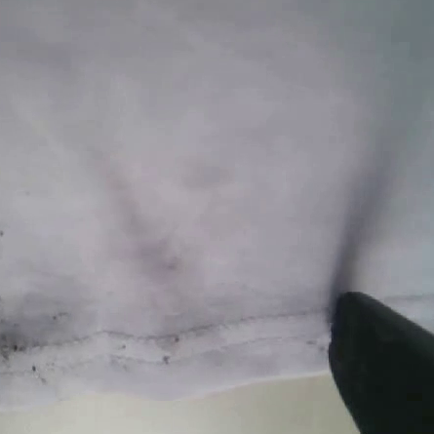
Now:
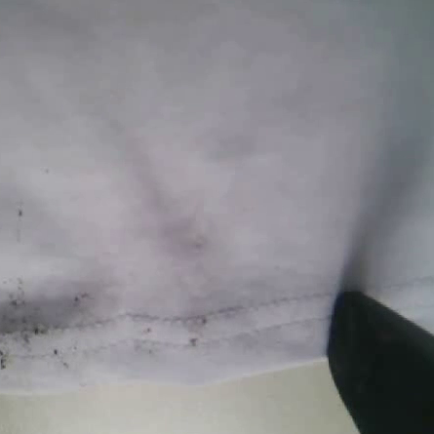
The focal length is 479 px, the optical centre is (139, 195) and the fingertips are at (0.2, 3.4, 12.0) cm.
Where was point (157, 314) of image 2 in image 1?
[132, 332]
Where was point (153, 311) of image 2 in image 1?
[128, 329]
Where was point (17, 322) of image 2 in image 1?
out of view
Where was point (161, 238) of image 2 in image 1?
[137, 260]
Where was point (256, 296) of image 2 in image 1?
[226, 315]
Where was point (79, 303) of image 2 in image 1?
[57, 321]
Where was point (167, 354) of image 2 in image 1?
[141, 370]
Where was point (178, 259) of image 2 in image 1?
[153, 280]
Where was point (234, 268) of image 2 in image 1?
[208, 288]
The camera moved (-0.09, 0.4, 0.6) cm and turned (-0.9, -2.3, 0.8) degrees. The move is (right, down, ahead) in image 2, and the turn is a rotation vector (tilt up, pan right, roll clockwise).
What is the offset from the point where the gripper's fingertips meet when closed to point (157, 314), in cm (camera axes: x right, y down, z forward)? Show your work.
Same point in image 1: (132, 332)
Lens distortion: small
Without the rotation = (132, 332) rotated by (0.9, 2.3, -0.8) degrees = (153, 324)
Shift in y = 324 − 314 = 10 px
Pixels from centre = 324 − 195 = 129 px
Depth = (focal length × move down − pixels from centre × move ahead) ÷ shift = (479 × 0.4 − 129 × 0.6) ÷ 10 = (191.6 − 77.4) ÷ 10 = 114.2 ÷ 10 = 11.4 cm
Right of the camera = (x − centre x) × depth ÷ focal length = (157 − 139) × 11.4 ÷ 479 = 0.4 cm
Down from the camera = (y − centre y) × depth ÷ focal length = (314 − 195) × 11.4 ÷ 479 = 2.8 cm
Offset = (right, down, depth) − fingertips = (0.4, 2.8, 11.4) − (0.2, 3.4, 12.0) = (0.2, -0.6, -0.6) cm
Between the fingers? yes
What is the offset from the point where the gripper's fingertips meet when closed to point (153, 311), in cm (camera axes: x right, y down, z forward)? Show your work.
Same point in image 1: (128, 329)
Lens distortion: small
Without the rotation = (128, 329) rotated by (0.9, 2.3, -0.8) degrees = (149, 321)
Shift in y = 321 − 311 = 10 px
Pixels from centre = 321 − 195 = 126 px
Depth = (focal length × move down − pixels from centre × move ahead) ÷ shift = (479 × 0.4 − 126 × 0.6) ÷ 10 = (191.6 − 75.6) ÷ 10 = 116 ÷ 10 = 11.6 cm
Right of the camera = (x − centre x) × depth ÷ focal length = (153 − 139) × 11.6 ÷ 479 = 0.3 cm
Down from the camera = (y − centre y) × depth ÷ focal length = (311 − 195) × 11.6 ÷ 479 = 2.8 cm
Offset = (right, down, depth) − fingertips = (0.3, 2.8, 11.6) − (0.2, 3.4, 12.0) = (0.1, -0.6, -0.4) cm
Between the fingers? yes
